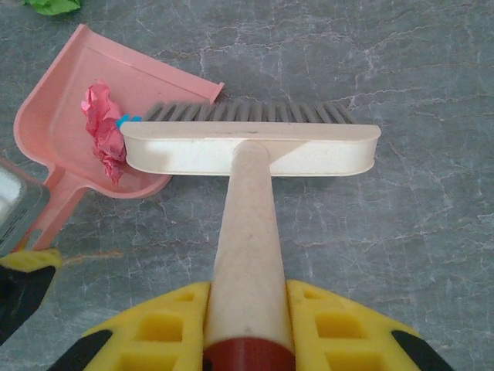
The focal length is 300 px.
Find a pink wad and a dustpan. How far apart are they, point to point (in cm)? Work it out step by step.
Pink wad: pixel (101, 127), depth: about 24.6 cm
Dustpan: pixel (69, 93), depth: about 27.2 cm
Gap across the image: about 5.6 cm
Depth gap = 27.2 - 24.6 = 2.6 cm
Straight-line distance = sqrt(gap across the image^2 + depth gap^2) = sqrt(5.6^2 + 2.6^2) = 6.2 cm
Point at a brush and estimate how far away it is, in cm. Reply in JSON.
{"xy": [251, 148], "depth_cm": 16.1}
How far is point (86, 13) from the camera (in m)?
0.28
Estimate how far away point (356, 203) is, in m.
0.25
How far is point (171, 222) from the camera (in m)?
0.26
